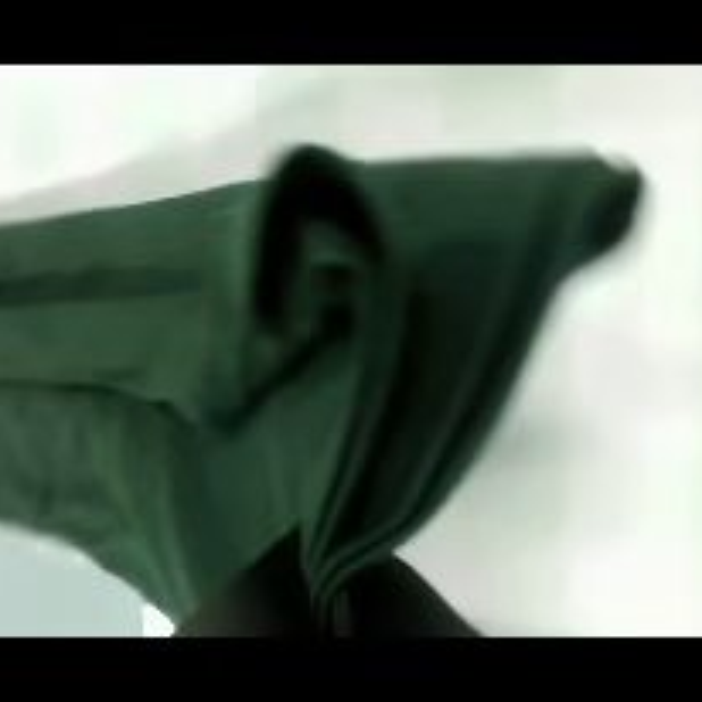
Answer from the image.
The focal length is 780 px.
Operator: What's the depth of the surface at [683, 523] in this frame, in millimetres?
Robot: 263 mm
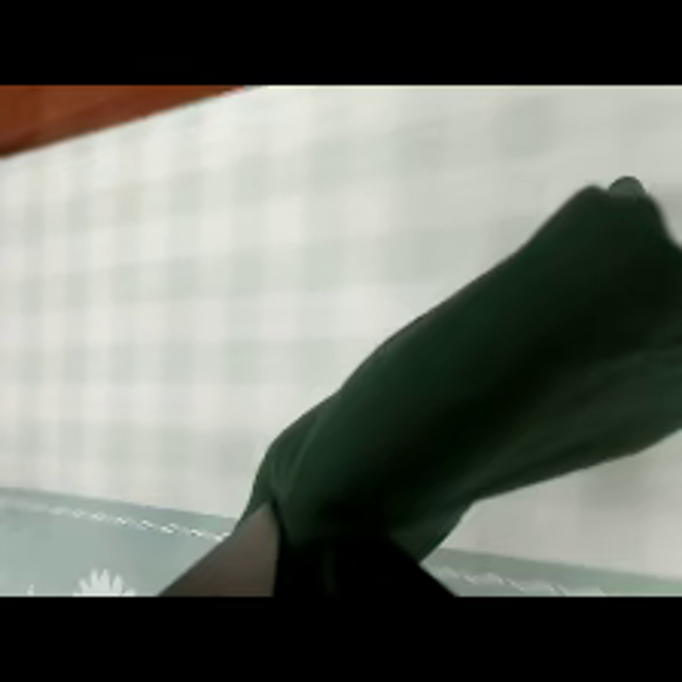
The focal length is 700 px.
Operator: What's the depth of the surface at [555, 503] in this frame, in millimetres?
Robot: 471 mm
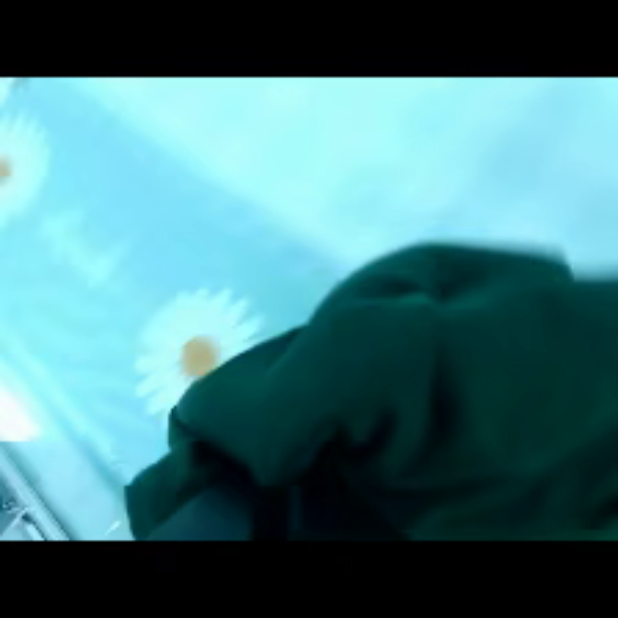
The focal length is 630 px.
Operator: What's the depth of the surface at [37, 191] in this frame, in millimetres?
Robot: 635 mm
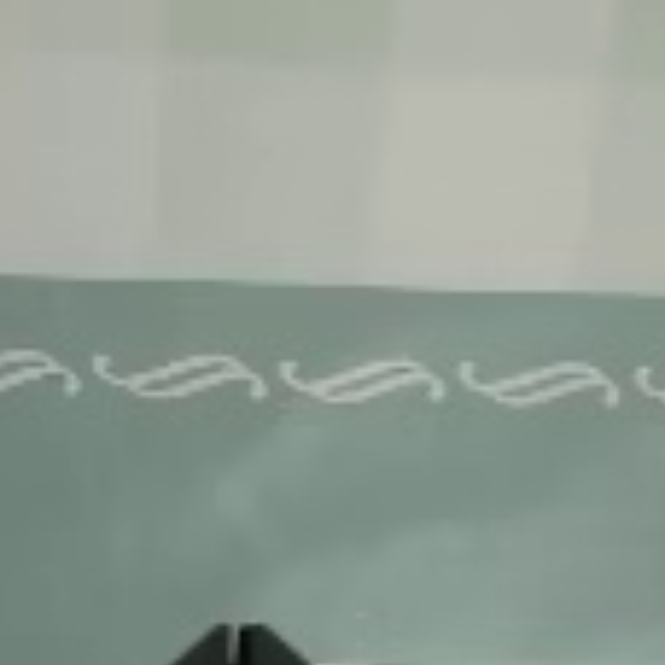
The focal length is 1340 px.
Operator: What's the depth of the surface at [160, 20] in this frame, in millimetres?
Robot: 247 mm
